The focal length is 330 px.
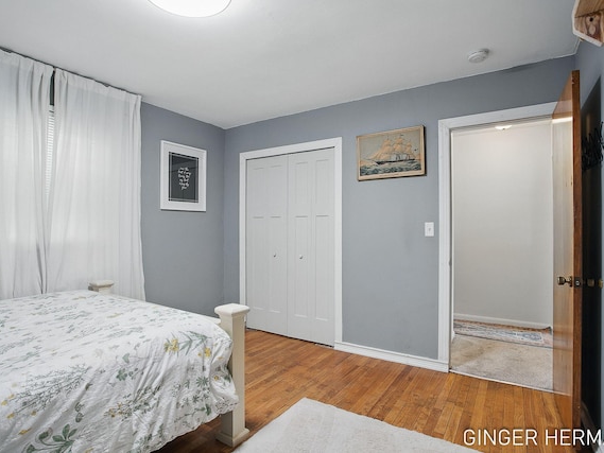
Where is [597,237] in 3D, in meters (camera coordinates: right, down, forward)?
(1.58, 0.06, 1.81)

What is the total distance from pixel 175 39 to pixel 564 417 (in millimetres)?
3304

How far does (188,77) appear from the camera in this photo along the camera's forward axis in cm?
273

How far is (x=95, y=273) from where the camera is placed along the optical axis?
8.95 ft

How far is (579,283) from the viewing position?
167 cm

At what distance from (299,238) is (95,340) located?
2.37 meters

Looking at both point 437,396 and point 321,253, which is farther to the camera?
point 321,253

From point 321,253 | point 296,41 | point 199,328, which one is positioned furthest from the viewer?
point 321,253

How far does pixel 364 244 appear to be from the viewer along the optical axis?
317 centimetres

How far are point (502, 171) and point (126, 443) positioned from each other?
4.61 meters

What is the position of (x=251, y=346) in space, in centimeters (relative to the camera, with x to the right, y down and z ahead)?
(-52, 122, 340)

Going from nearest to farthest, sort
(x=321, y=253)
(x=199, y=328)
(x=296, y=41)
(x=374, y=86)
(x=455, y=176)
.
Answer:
(x=199, y=328)
(x=296, y=41)
(x=374, y=86)
(x=321, y=253)
(x=455, y=176)

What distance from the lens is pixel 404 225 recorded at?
297cm

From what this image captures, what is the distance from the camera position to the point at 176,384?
147 centimetres

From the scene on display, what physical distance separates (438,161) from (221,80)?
6.39 ft

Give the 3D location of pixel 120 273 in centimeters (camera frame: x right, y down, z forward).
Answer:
(-158, 41, 290)

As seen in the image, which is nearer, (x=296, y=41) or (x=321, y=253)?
(x=296, y=41)

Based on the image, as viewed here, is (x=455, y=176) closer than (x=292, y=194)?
No

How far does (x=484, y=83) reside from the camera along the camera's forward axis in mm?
2655

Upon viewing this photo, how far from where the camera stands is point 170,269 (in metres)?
3.46

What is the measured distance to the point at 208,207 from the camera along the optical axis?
3.91 m

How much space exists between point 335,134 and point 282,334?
7.34ft

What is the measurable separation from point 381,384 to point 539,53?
2.65 meters
